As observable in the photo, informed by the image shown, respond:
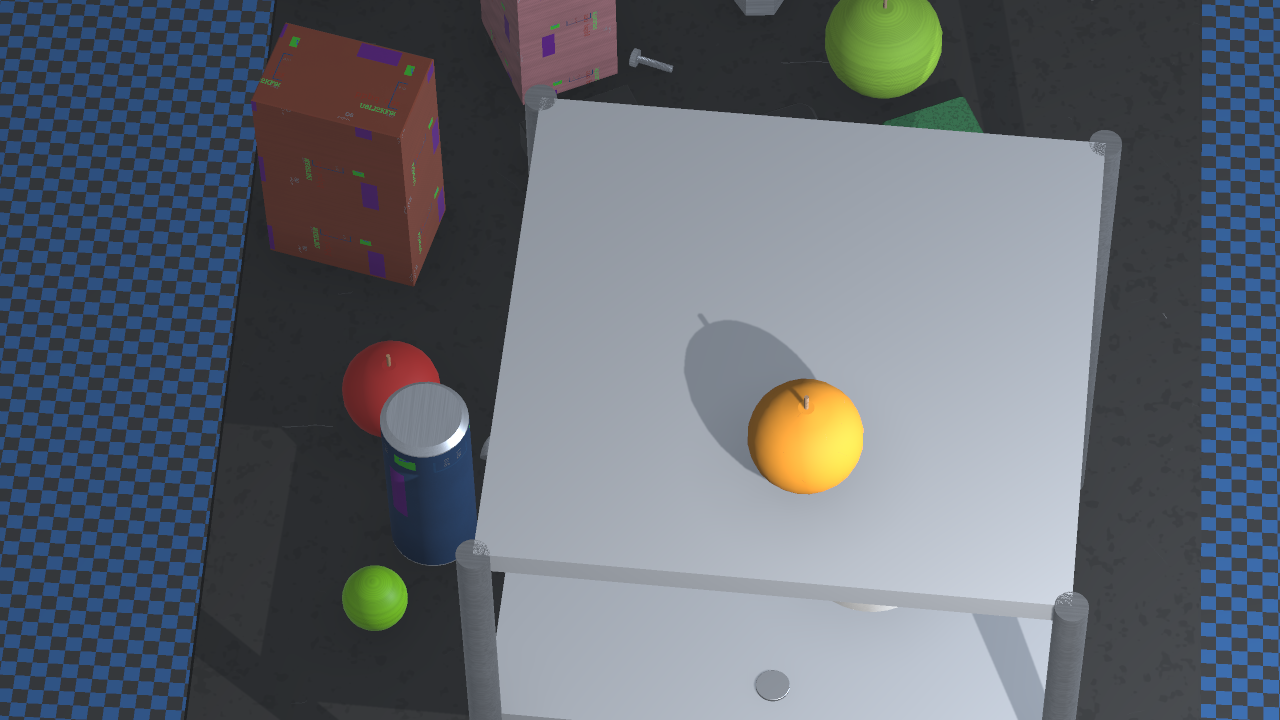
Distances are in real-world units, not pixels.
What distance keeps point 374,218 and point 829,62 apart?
32.6 centimetres

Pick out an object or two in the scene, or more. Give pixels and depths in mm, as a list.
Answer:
- box [349, 153]: 3125 mm
- coin [772, 685]: 2850 mm

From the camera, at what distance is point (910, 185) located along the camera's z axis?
2.829 meters

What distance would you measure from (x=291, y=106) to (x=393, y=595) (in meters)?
0.307

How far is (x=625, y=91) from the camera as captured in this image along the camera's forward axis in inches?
129.10

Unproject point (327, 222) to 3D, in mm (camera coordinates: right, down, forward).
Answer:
(-197, -87, 3198)

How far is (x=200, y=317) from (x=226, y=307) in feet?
0.072

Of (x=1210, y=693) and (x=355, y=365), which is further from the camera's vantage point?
(x=1210, y=693)

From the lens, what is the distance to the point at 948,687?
2.850m

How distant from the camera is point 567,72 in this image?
3.296 m

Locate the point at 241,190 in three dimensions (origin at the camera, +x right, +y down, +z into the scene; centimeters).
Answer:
(-31.8, -13.5, 405.7)

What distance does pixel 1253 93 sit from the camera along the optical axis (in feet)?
13.438

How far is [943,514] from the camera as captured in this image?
2.711 meters

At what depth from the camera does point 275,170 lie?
316.7 cm

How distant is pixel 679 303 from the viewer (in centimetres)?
278.7

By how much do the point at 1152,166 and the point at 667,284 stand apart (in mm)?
579

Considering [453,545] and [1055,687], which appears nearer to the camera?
[1055,687]

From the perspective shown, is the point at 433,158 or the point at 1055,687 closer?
the point at 1055,687
